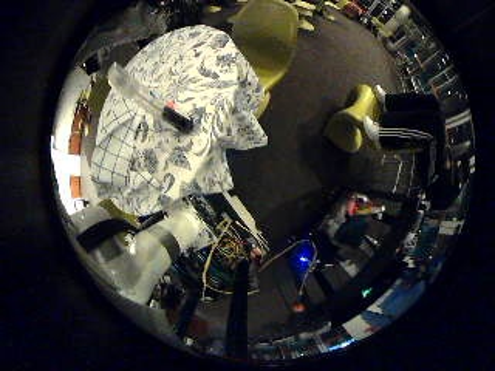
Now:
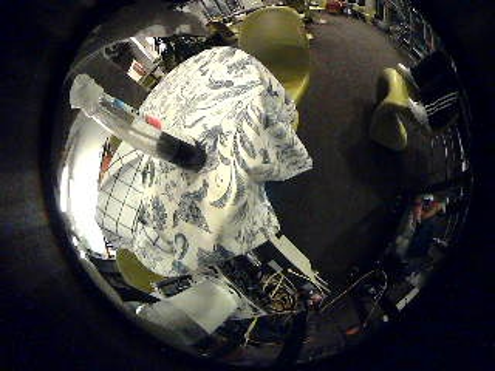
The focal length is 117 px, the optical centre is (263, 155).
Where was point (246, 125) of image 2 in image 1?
[221, 111]
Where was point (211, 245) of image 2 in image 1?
[190, 179]
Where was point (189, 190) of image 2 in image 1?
[179, 145]
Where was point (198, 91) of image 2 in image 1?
[190, 73]
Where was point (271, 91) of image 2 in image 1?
[245, 82]
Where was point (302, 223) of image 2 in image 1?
[252, 188]
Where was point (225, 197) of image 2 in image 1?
[203, 151]
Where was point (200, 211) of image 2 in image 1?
[186, 158]
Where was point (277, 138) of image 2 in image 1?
[239, 120]
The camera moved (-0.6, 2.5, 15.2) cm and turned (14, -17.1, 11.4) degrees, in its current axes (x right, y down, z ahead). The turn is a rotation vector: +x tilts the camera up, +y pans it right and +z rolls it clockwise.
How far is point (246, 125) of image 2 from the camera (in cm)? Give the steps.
Match in image 1: (221, 111)
Lens distortion: small
Corrected for the turn = (221, 111) rotated by (-14, 17.1, -11.4) degrees = (254, 148)
Disparity in y = 148 − 125 = 23 px
Pixels from centre = 148 − 155 = -7 px
Depth = (focal length × move down − pixels from centre × move ahead) / disparity = (117 × 2.5 − (-7) × 15.2) / 23 = (292.5 − (-106.4)) / 23 = 398.9 / 23 = 17.3 cm
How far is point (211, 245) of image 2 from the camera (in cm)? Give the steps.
Match in image 1: (190, 179)
Lens distortion: too large to triangulate
Depth by eye ≈ 13.9 cm
